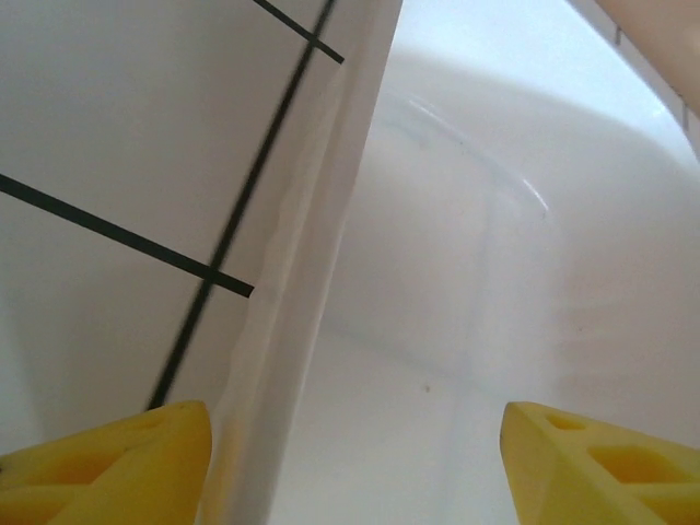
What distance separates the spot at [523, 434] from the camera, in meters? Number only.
0.083
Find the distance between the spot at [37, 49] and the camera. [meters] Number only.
0.114
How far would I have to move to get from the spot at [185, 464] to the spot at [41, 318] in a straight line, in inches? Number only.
2.1
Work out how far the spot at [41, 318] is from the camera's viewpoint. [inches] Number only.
4.0
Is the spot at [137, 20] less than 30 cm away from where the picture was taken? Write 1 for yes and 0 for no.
1
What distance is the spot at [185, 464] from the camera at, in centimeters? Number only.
8.2
